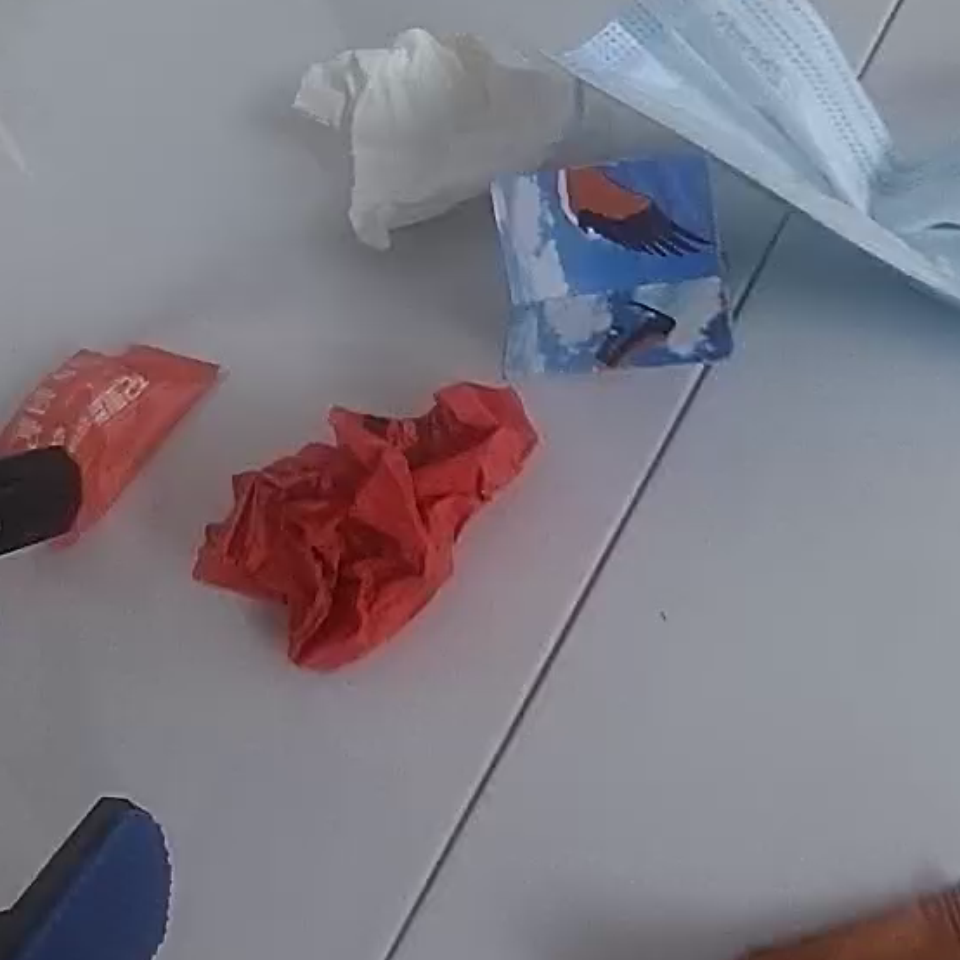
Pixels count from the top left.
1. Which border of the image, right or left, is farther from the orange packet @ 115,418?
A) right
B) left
A
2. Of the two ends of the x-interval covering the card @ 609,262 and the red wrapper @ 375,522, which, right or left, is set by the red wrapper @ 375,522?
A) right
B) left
B
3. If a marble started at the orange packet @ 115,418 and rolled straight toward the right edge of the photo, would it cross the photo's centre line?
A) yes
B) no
A
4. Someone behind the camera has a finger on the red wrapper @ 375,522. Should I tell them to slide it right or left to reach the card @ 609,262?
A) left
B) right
B
